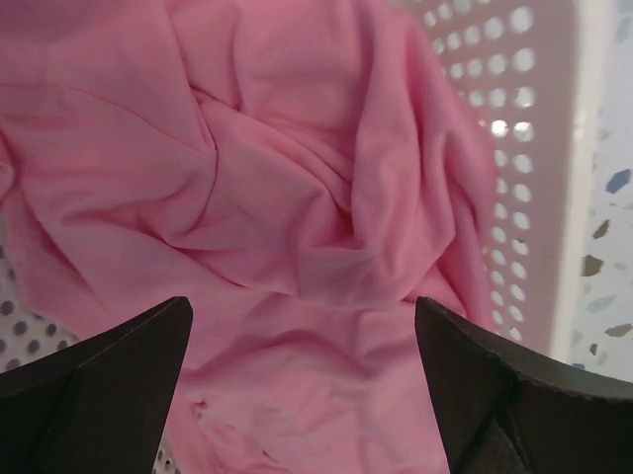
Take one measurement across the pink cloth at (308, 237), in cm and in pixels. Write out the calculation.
True size: about 20.8 cm
Opposite edges: (7, 237), (483, 237)
Size in the image = 483 - 7 = 476 px
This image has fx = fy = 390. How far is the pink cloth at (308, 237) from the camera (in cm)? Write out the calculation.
Distance from the camera = focal length * true size / size in the image = 390 * 20.8 / 476 = 17.0 cm
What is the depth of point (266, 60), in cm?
15.5
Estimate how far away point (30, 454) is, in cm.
6.5
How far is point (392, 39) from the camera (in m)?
0.147
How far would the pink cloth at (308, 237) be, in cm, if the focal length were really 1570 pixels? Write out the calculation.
Distance from the camera = focal length * true size / size in the image = 1570 * 20.8 / 476 = 68.6 cm
